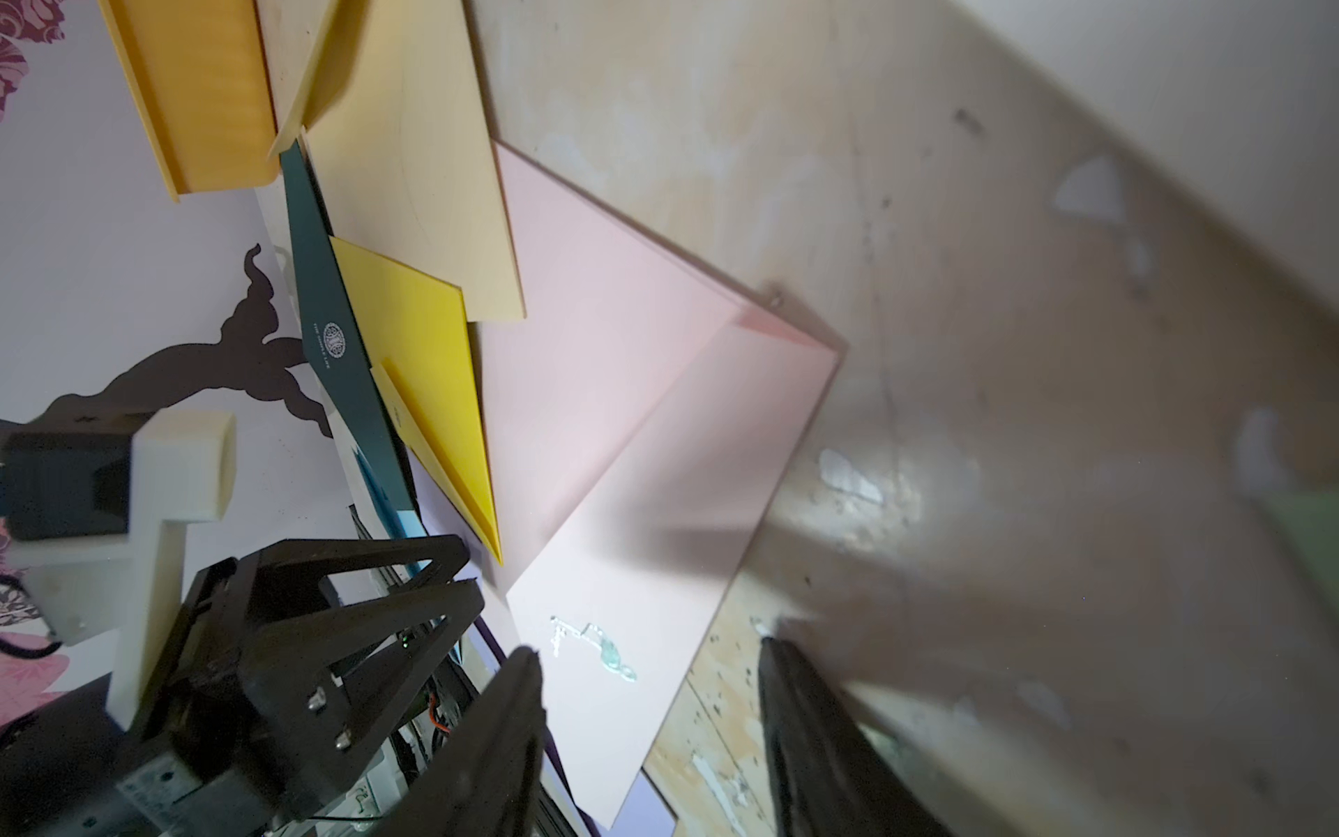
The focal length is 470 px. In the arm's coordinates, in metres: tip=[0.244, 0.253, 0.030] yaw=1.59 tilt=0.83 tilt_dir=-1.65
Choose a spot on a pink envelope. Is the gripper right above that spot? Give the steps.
Pink envelope: pixel (653, 390)
Where the gripper would land: (721, 615)
Error right in the picture ~ -0.021 m
Error up in the picture ~ 0.045 m
Picture right, in the arm's axes = (cos(yaw), sin(yaw)) = (cos(1.59), sin(1.59)) = (-0.019, 1.000)
Picture up, in the arm's axes = (-sin(yaw), cos(yaw)) = (-1.000, -0.019)
Move = error right * picture right + error up * picture up = -0.021 * (-0.019, 1.000) + 0.045 * (-1.000, -0.019) = (-0.045, -0.022) m
New position = tip + move = (0.244, 0.253) + (-0.045, -0.022) = (0.199, 0.231) m
Distance to move = sqrt((-0.045)**2 + (-0.022)**2) = 0.050 m
Lined up (within 0.02 m)? 0.050 >= 0.02, so no
